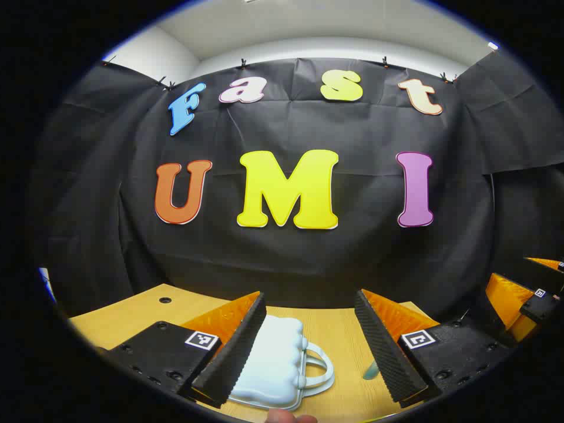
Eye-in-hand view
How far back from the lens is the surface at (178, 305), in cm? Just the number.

49.7

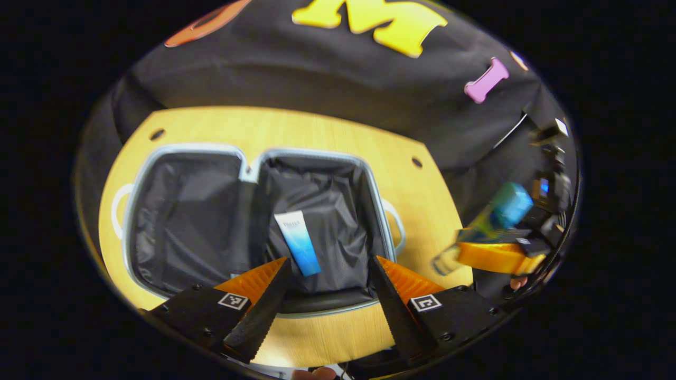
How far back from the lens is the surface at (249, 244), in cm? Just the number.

18.9

